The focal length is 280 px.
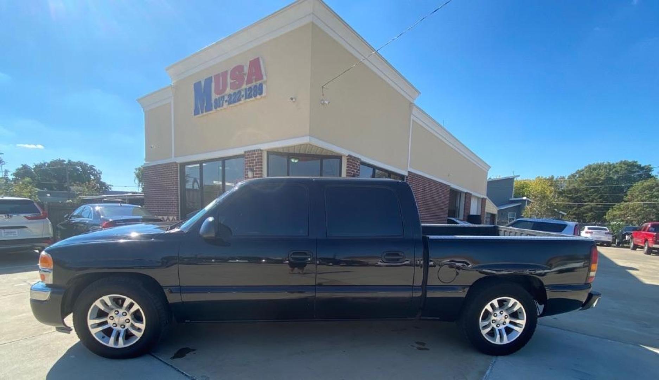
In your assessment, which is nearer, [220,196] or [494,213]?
[220,196]

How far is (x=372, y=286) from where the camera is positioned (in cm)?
290

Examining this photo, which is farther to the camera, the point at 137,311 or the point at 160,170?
the point at 160,170

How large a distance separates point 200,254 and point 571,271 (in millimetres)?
4021

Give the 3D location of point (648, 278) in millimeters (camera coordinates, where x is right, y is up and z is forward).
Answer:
(9120, -2520, 7875)

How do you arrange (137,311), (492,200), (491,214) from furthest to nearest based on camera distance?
(492,200), (491,214), (137,311)

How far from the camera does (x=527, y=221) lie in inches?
378

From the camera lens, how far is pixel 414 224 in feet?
9.78

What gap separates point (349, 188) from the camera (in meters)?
3.08

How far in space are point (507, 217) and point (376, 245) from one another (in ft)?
129

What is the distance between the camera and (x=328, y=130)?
278 inches

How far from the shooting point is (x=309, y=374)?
2.52 metres

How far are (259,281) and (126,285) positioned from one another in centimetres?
130

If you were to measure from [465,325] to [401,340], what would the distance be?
0.75 meters

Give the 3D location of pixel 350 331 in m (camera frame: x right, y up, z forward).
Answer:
(0.26, -1.76, 3.44)

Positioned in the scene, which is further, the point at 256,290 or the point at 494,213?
the point at 494,213

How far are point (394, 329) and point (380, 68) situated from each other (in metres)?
7.59

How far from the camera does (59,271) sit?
270 centimetres

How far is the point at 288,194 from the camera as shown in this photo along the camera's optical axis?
119 inches

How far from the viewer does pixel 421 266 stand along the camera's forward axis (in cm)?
291

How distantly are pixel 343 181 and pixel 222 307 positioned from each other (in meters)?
1.84

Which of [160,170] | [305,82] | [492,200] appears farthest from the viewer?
[492,200]

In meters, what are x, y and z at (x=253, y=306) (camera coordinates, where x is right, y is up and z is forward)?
(-0.79, -1.20, 2.84)
